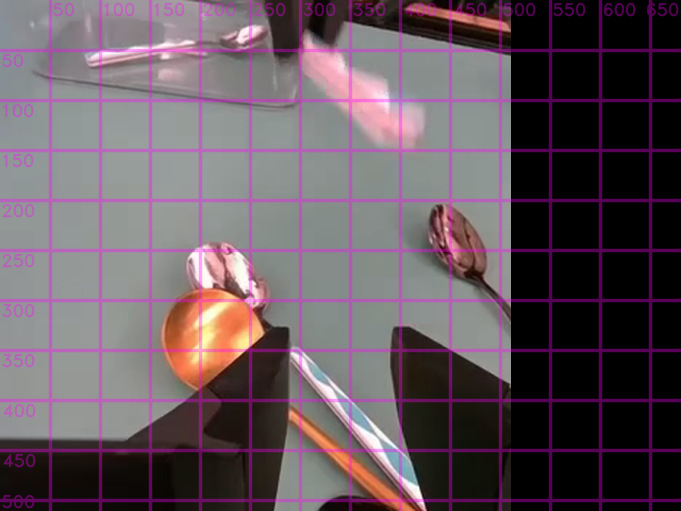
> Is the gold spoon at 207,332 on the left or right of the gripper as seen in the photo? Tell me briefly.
Left for the gold spoon at 207,332.
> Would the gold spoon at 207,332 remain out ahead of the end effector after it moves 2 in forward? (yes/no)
Yes
